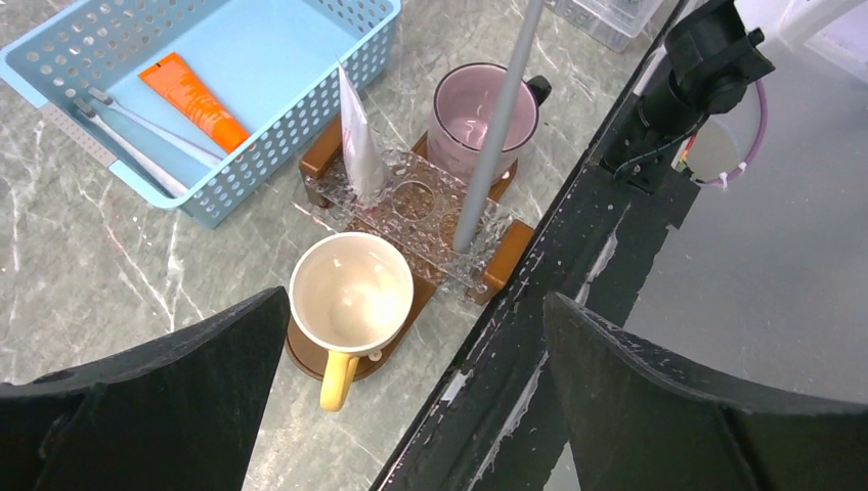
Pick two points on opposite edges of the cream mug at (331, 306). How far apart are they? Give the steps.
Real size ≈ 7.7 cm
Edges: (292, 275), (383, 347)
Apparent size = sqrt((383 - 292)^2 + (347 - 275)^2) = 116 px
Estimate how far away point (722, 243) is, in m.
0.48
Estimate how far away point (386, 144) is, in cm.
37.8
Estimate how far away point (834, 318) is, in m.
0.47
